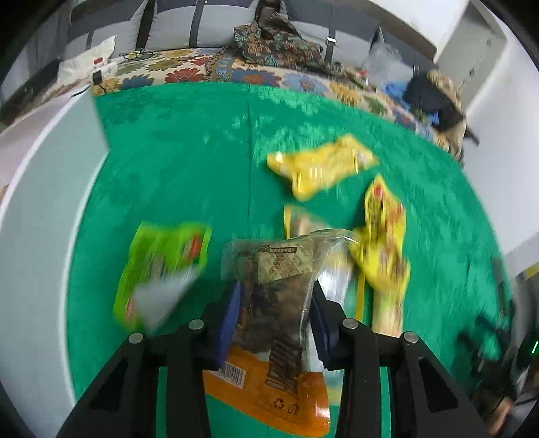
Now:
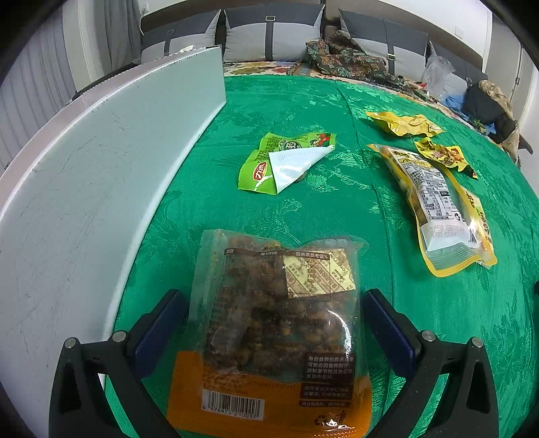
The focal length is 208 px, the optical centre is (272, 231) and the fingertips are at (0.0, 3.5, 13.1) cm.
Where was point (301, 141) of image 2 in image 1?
[169, 251]
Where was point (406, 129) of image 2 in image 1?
[318, 183]
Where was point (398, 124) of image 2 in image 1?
[308, 179]
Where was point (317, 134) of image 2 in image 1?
[191, 232]
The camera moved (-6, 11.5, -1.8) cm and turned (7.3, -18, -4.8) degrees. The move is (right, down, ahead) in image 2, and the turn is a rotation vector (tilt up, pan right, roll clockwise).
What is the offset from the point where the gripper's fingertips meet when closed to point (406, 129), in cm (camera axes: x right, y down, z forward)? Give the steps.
In image 1: (318, 183)
Lens distortion: too large to triangulate
Estimated depth ≈ 20.8 cm
Right of the camera ≈ 17.6 cm
Down from the camera ≈ -13.4 cm
Offset = (right, down, depth) - fingertips = (17.6, -13.4, 20.8) - (0.0, 3.5, 13.1) = (17.6, -16.9, 7.7) cm
Between the fingers? no
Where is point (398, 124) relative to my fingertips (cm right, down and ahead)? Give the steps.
In image 1: (308, 179)
Lens distortion: too large to triangulate
Estimated depth ≈ 20.7 cm
Right of the camera ≈ 16.2 cm
Down from the camera ≈ -13.8 cm
Offset = (right, down, depth) - fingertips = (16.2, -13.8, 20.7) - (0.0, 3.5, 13.1) = (16.2, -17.3, 7.6) cm
Between the fingers? no
